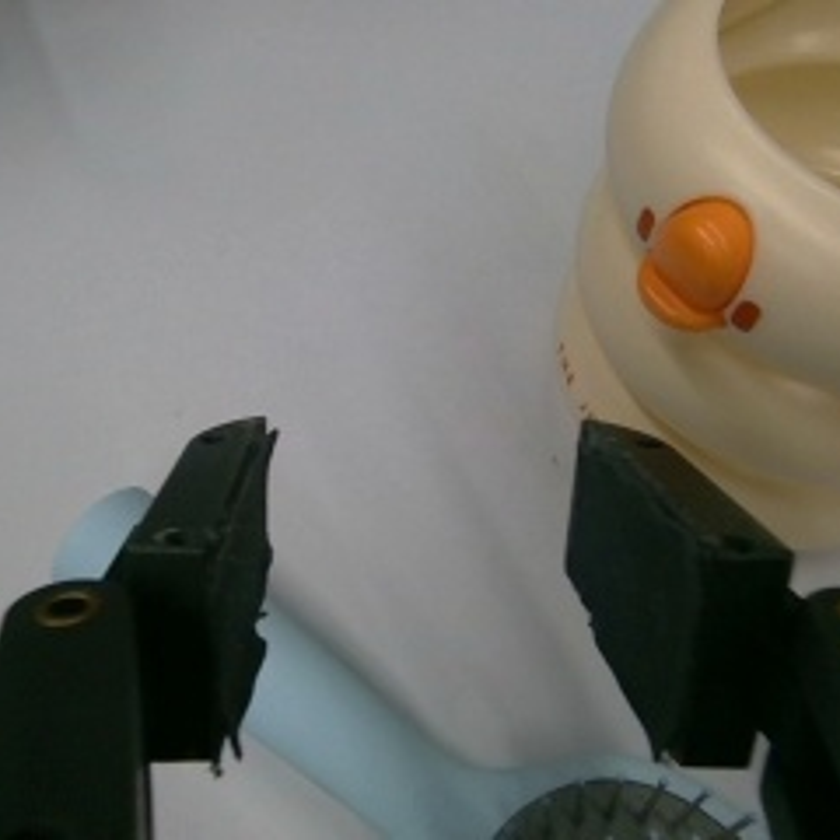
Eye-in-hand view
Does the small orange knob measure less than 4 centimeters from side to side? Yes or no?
yes

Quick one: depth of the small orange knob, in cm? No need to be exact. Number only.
12

